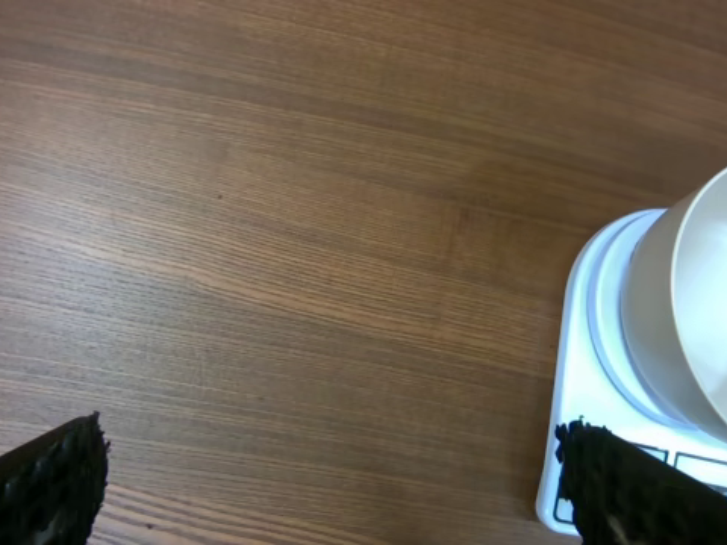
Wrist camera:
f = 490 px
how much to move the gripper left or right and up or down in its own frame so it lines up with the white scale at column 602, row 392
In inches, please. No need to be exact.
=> The gripper should go 6 inches right and 5 inches down.
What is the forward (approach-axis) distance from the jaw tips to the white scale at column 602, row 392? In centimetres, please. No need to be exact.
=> Roughly 17 centimetres.
